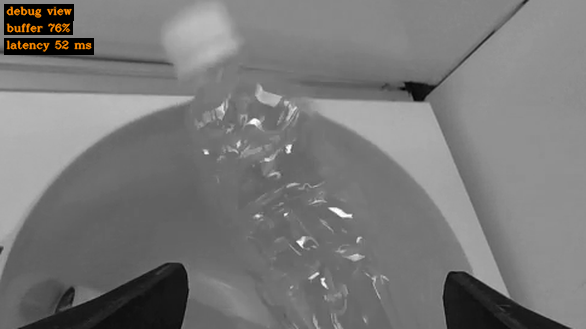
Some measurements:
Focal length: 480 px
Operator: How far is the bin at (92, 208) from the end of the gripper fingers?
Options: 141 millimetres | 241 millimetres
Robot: 141 millimetres
